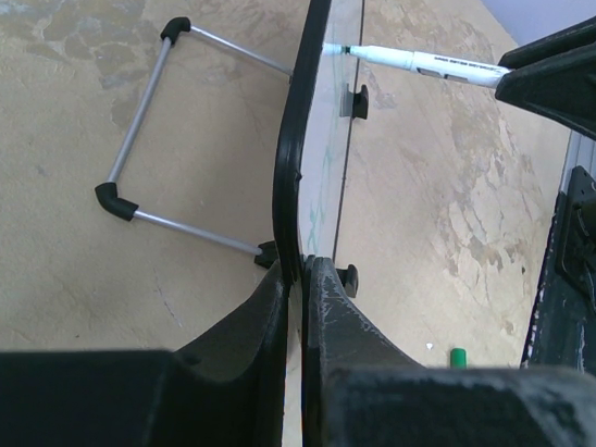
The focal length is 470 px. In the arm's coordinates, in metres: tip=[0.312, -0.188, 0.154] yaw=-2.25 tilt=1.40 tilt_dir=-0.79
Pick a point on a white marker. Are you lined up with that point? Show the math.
White marker: pixel (431, 65)
Spot straight below the gripper: (175, 350)
Offset right in the picture ≈ 0.052 m
Offset up in the picture ≈ 0.104 m
Picture right, in the arm's axes = (cos(yaw), sin(yaw)) = (cos(-2.25), sin(-2.25)) = (-0.628, -0.778)
Picture up, in the arm's axes = (-sin(yaw), cos(yaw)) = (0.778, -0.628)
Move = offset right × picture right + offset up × picture up = 0.052 × (-0.628, -0.778) + 0.104 × (0.778, -0.628) = (0.048, -0.106) m
New position = tip + move = (0.312, -0.188) + (0.048, -0.106) = (0.360, -0.294) m
Length of the move = √(0.048² + (-0.106)²) = 0.116 m
Lined up (within 0.02 m)? 0.116 ≥ 0.02, so no
